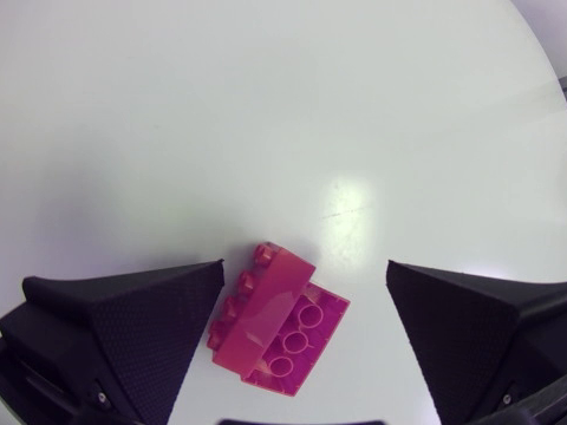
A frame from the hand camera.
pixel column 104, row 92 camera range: 12.2 cm
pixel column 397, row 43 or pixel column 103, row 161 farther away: pixel column 397, row 43
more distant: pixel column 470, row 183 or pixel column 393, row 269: pixel column 470, row 183
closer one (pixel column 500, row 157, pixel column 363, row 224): pixel column 363, row 224
